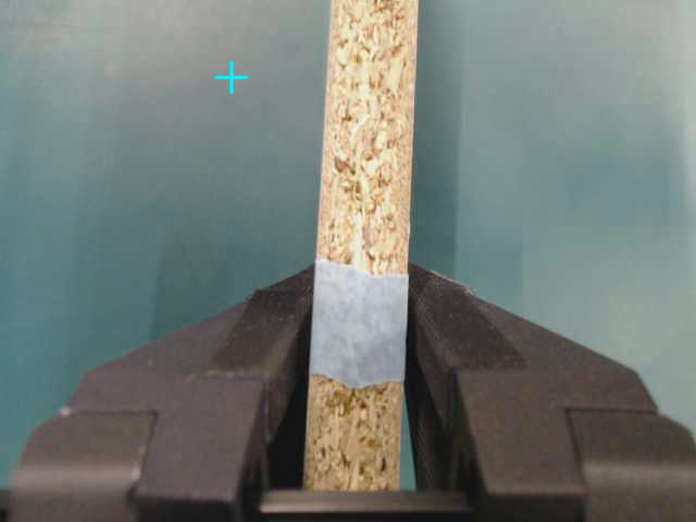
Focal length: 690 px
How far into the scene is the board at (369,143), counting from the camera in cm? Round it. 11 cm
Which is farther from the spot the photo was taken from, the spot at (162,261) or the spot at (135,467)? The spot at (162,261)
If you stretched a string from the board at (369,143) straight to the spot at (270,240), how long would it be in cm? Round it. 3 cm
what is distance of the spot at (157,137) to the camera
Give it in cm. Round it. 14 cm
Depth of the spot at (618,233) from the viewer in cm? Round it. 14 cm
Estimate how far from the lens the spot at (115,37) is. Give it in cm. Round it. 14 cm
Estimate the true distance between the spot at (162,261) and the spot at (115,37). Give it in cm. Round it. 5 cm
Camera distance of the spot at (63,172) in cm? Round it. 13 cm
